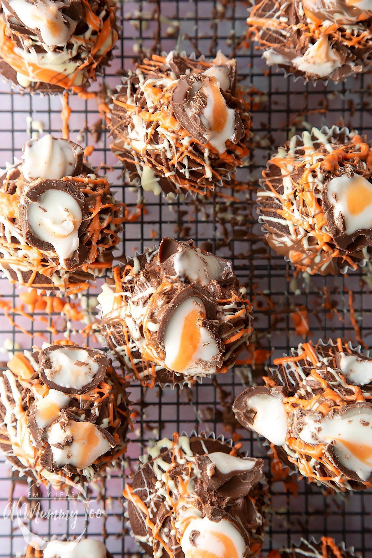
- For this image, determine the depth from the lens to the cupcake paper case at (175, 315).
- 27.0 cm
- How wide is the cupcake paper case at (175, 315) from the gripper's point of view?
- 7.0 cm
